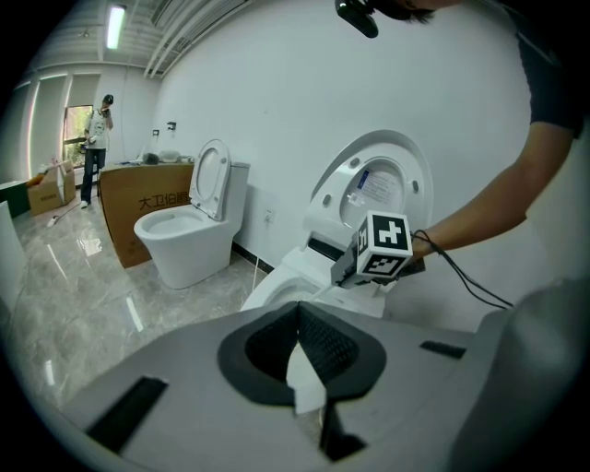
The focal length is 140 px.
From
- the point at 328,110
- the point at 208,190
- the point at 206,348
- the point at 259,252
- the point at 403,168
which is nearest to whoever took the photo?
the point at 206,348

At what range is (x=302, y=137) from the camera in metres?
0.62

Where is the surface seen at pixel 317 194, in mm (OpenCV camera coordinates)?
(76, -142, 479)

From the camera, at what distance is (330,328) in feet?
0.23

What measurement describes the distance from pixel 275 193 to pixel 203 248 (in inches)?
20.12

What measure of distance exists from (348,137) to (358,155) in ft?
0.54

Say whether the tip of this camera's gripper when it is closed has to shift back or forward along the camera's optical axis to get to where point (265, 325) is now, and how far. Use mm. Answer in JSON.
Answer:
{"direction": "back", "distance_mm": 40}

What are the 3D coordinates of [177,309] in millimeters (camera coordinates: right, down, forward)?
(-627, 394, 550)

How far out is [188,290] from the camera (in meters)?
0.67

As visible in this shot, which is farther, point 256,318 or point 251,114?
point 251,114

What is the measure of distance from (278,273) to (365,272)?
340 millimetres

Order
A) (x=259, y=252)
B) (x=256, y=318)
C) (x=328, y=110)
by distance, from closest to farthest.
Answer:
(x=256, y=318)
(x=328, y=110)
(x=259, y=252)

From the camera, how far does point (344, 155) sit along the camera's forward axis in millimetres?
456

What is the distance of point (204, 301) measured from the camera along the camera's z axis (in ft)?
2.15

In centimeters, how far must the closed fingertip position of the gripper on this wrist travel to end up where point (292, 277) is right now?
39.0

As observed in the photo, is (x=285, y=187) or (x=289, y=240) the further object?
(x=289, y=240)

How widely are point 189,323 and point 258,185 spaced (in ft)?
2.82

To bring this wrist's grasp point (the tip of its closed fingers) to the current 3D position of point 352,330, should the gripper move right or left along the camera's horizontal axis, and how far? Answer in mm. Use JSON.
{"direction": "right", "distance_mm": 24}

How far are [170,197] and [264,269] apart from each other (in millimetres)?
843

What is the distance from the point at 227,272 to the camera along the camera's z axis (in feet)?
2.97

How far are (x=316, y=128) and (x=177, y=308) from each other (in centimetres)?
116.8

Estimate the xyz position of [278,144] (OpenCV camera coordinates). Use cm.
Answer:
(-9.5, -50.4, 68.8)

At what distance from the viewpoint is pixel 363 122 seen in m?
0.47

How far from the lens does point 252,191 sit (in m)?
0.86

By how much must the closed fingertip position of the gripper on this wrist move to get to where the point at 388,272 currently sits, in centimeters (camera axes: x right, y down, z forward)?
(13.5, 0.5, 7.9)

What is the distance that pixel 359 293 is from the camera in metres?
0.43

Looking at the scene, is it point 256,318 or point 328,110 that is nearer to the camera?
point 256,318
